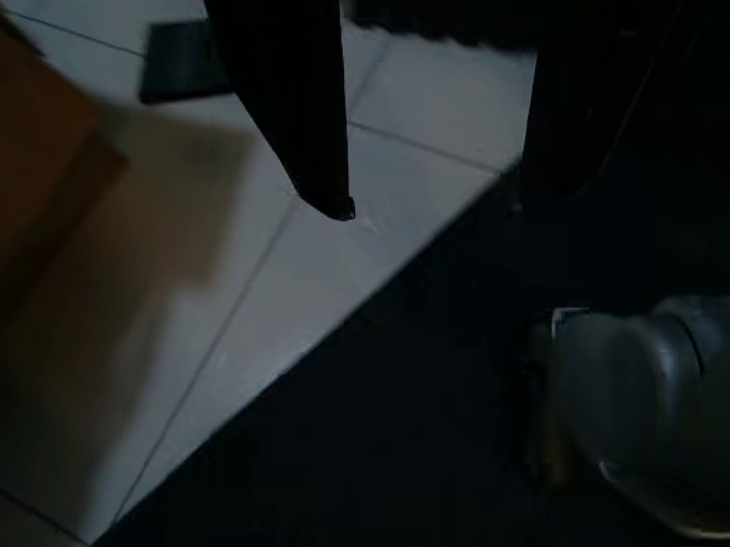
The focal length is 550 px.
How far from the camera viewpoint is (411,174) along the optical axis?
71.0 centimetres

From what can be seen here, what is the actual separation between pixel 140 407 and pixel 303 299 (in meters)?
0.221

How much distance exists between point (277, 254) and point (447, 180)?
0.763 feet

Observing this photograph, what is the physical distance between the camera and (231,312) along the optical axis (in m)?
0.673

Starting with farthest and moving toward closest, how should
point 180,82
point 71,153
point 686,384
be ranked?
1. point 180,82
2. point 71,153
3. point 686,384

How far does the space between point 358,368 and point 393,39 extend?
0.486m

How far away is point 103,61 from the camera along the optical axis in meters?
0.862

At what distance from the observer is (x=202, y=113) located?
0.816m

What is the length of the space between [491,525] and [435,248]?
30.6cm

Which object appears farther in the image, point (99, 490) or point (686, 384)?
point (99, 490)

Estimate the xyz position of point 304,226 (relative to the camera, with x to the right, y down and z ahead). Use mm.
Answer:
(-76, -59, 708)

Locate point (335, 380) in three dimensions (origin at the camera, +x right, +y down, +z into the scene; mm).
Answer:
(-32, 119, 617)

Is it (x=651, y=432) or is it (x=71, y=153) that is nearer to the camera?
(x=651, y=432)

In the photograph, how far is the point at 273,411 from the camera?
2.039 ft

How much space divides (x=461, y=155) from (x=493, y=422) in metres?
0.339

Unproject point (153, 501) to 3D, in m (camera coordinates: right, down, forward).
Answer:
(-0.229, 0.249, 0.610)

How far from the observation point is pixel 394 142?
735 mm

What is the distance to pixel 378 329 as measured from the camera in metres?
0.632

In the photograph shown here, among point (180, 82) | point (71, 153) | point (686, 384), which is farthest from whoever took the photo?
point (180, 82)

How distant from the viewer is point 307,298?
0.666 m

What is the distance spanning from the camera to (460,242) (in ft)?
2.162

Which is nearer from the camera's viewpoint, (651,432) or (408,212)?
(651,432)

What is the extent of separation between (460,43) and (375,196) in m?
0.271
